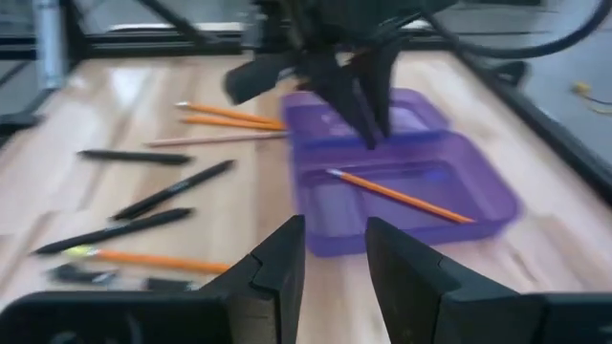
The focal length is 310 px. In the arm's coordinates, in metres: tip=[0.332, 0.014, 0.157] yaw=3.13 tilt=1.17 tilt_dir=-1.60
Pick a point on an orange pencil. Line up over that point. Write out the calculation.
Orange pencil: pixel (194, 119)
Where the gripper would land: below the picture
Offset right in the picture ≈ -0.168 m
Offset up in the picture ≈ 0.309 m
Picture right, in the arm's axes = (cos(yaw), sin(yaw)) = (cos(3.13), sin(3.13)) = (-1.000, 0.012)
Picture up, in the arm's axes = (-sin(yaw), cos(yaw)) = (-0.012, -1.000)
Move = offset right × picture right + offset up × picture up = -0.168 × (-1.000, 0.012) + 0.309 × (-0.012, -1.000) = (0.164, -0.311) m
Goal = tip + move = (0.332, 0.014) + (0.164, -0.311) = (0.496, -0.297) m
Length of the move = √(0.164² + (-0.311)²) = 0.352 m
Lined up already (within 0.02 m)? 0.352 ≥ 0.02, so no
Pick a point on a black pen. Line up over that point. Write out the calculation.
Black pen: pixel (143, 205)
Where the gripper would land: below the picture
Offset right in the picture ≈ -0.178 m
Offset up in the picture ≈ 0.148 m
Picture right, in the arm's axes = (cos(yaw), sin(yaw)) = (cos(3.13), sin(3.13)) = (-1.000, 0.012)
Picture up, in the arm's axes = (-sin(yaw), cos(yaw)) = (-0.012, -1.000)
Move = offset right × picture right + offset up × picture up = -0.178 × (-1.000, 0.012) + 0.148 × (-0.012, -1.000) = (0.176, -0.150) m
Goal = tip + move = (0.332, 0.014) + (0.176, -0.150) = (0.508, -0.136) m
Length of the move = √(0.176² + (-0.150)²) = 0.231 m
Lined up already (within 0.02 m)? 0.231 ≥ 0.02, so no
